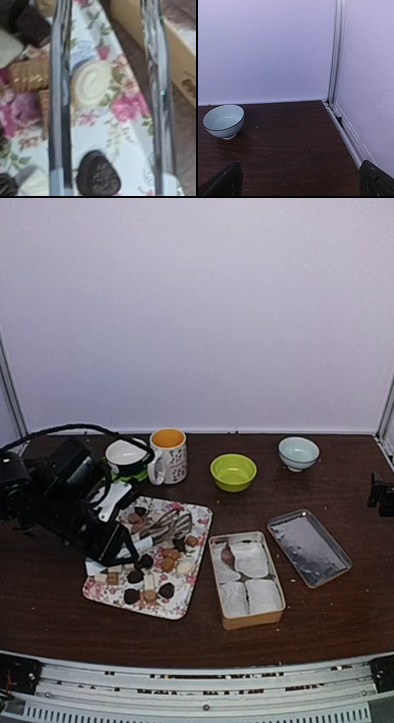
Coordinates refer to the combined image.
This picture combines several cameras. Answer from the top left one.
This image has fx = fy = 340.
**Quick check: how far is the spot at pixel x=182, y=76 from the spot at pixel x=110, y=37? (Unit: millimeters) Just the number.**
60

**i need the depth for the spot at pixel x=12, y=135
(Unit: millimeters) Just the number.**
225

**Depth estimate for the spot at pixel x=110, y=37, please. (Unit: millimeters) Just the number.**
242

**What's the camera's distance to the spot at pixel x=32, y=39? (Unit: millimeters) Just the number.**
224

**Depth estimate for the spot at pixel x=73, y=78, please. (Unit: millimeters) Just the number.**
238

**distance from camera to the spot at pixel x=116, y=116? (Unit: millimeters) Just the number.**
246

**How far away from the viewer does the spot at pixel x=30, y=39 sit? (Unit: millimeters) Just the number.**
225

